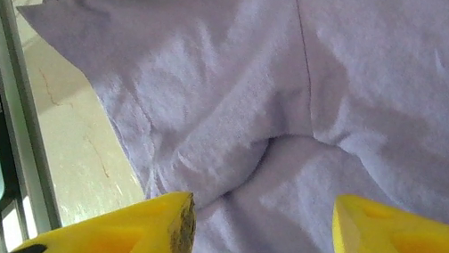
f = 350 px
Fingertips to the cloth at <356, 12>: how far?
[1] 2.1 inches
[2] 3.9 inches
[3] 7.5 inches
2
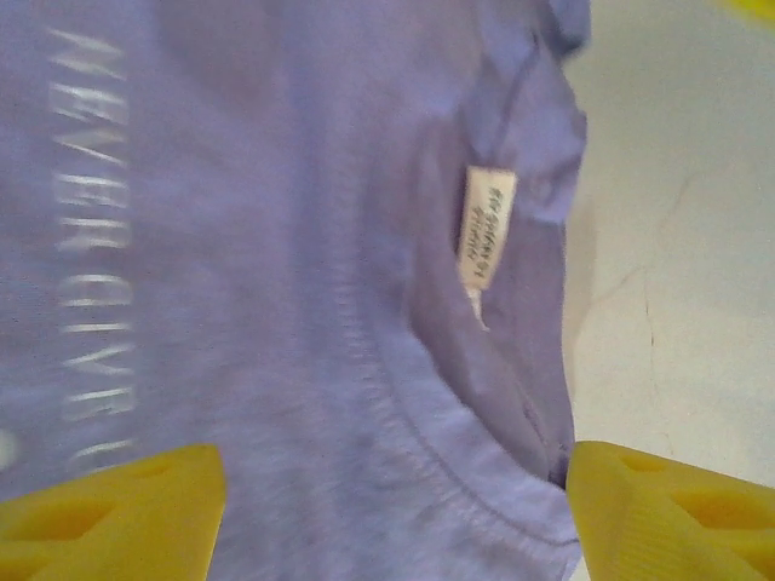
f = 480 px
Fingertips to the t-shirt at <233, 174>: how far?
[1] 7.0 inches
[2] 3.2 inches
2
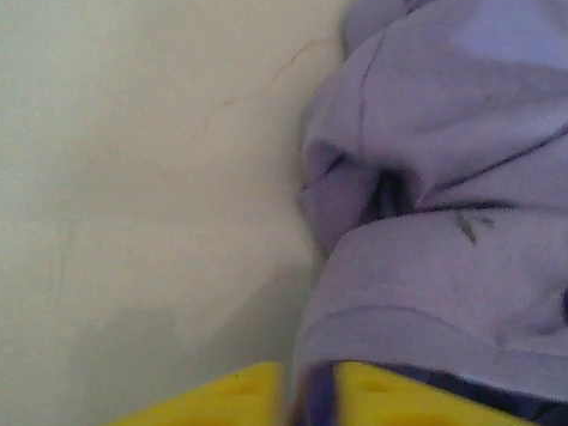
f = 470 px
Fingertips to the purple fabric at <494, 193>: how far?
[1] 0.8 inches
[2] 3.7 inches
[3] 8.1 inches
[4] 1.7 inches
2
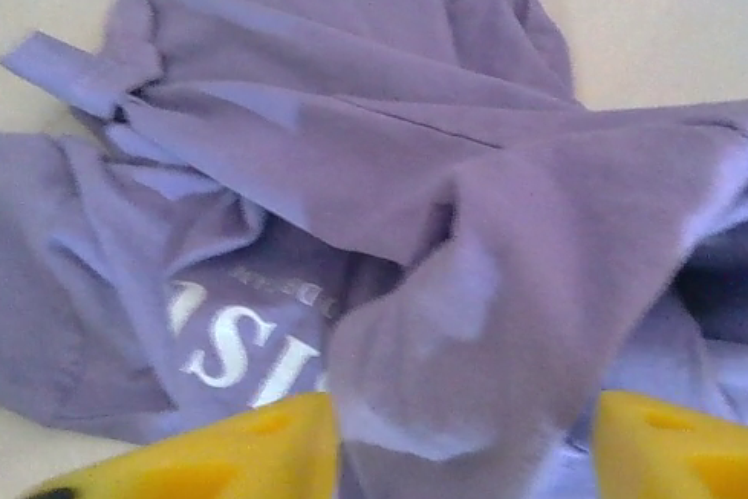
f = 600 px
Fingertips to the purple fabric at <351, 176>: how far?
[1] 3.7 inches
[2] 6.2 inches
2
